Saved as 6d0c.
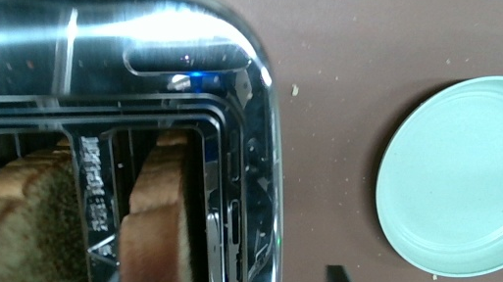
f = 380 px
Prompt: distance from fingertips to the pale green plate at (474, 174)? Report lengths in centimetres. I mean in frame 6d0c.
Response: 30.4

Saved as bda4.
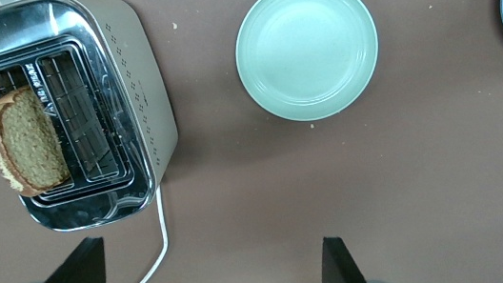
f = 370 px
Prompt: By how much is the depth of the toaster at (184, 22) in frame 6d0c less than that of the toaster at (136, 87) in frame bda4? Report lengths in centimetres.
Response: 26.7

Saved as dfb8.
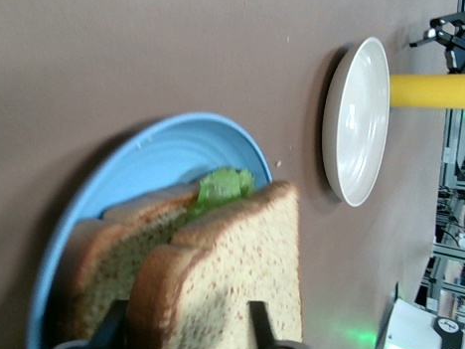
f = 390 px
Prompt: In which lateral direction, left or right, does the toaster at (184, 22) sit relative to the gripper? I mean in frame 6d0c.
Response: left

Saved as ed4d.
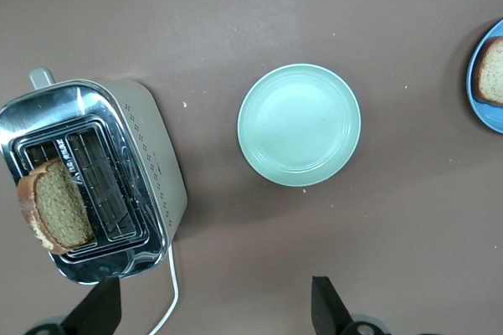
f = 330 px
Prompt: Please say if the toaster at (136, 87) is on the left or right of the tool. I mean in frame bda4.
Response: left

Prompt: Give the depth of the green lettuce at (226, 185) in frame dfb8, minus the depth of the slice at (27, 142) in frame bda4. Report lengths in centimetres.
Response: -12.3

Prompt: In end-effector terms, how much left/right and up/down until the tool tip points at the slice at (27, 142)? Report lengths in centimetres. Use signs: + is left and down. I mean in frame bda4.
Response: (+20.0, -0.8)

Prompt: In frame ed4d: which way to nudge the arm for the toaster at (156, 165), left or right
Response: left

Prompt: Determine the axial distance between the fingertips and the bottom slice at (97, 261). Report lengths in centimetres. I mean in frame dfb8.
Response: 0.7

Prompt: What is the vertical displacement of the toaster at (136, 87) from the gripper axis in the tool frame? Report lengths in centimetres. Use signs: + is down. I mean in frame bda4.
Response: -6.0

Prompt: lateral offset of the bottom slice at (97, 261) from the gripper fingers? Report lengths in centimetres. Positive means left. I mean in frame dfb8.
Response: +4.1

